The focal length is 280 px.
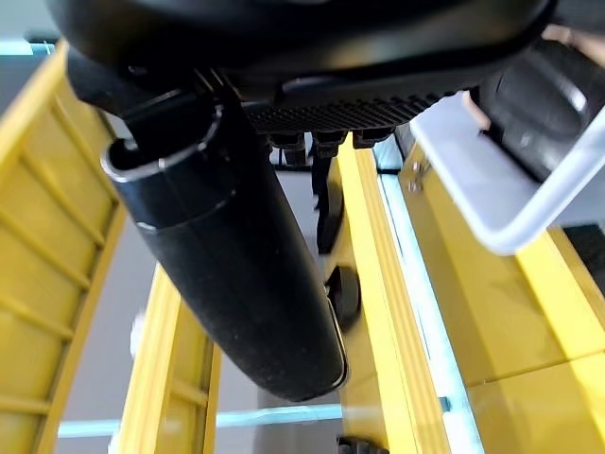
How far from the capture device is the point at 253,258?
67mm

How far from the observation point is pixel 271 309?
0.243 ft

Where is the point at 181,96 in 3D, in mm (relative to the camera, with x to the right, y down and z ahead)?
(-22, -26, 53)

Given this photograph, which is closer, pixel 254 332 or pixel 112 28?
pixel 112 28

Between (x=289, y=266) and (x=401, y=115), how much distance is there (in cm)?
4.8

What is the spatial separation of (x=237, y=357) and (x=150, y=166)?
0.055 meters

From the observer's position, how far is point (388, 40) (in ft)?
0.165

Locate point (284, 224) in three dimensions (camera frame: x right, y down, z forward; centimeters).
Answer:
(-0.4, -0.3, 7.1)

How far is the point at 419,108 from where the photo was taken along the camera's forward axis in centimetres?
7.0

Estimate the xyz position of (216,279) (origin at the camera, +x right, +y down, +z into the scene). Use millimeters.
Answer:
(-20, 10, 67)

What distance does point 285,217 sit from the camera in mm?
72

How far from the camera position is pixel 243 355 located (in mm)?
79

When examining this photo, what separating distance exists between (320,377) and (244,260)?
46 mm

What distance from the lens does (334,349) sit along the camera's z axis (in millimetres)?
92

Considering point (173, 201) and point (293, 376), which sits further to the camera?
point (293, 376)

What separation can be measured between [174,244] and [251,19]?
0.045 m

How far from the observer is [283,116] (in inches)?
2.94

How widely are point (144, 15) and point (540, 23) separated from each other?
0.223 ft

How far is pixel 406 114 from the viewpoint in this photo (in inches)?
2.88
